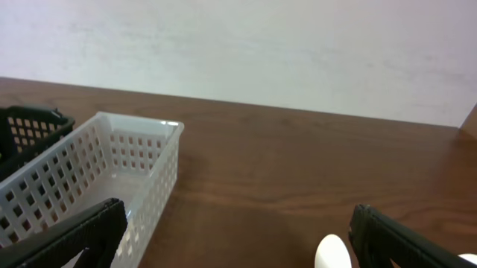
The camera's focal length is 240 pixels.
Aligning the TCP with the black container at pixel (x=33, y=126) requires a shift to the left.
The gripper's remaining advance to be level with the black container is 8.7 inches.
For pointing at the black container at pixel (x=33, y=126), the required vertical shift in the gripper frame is down.
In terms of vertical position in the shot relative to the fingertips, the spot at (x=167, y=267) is further down.
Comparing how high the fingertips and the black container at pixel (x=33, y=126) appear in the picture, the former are lower.
